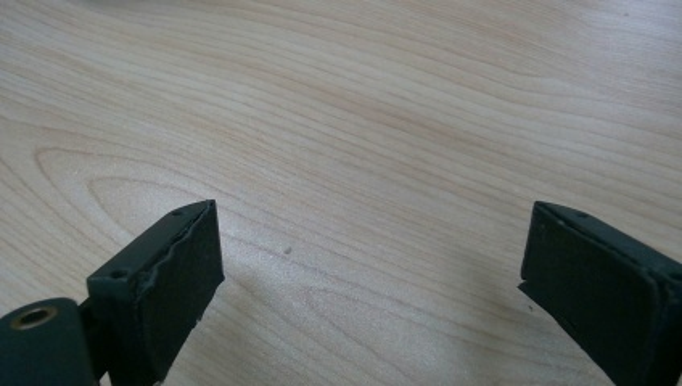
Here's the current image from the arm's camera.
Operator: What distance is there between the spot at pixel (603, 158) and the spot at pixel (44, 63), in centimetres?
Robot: 23.9 cm
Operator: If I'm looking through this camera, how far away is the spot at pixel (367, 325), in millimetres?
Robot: 103 mm
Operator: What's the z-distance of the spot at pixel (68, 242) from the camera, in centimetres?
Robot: 11.4 cm
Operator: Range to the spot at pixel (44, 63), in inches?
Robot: 6.1 in
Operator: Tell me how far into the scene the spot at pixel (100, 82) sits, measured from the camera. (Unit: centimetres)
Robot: 15.0 cm
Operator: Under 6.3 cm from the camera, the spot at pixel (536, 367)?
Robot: no
